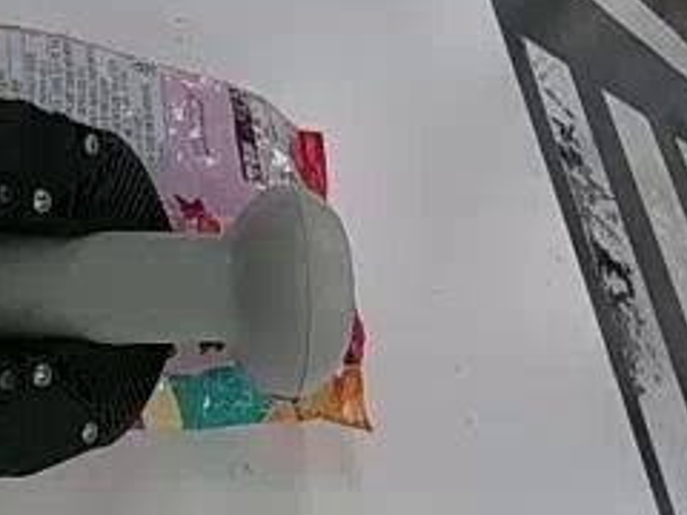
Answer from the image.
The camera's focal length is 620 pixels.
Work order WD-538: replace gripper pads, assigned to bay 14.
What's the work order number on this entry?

The work order number is WD-538.

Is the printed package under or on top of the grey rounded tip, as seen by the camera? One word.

Under

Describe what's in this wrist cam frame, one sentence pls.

A gripper with black fingers and a grey rounded suction-cup-like tip is over a colourful printed plastic package on a white surface, with a dark slatted structure at the upper right.

How much distance separates the camera from pixel 559,115 in m? Just the number.

2.74

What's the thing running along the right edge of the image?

dark frame with light, scuffed slats

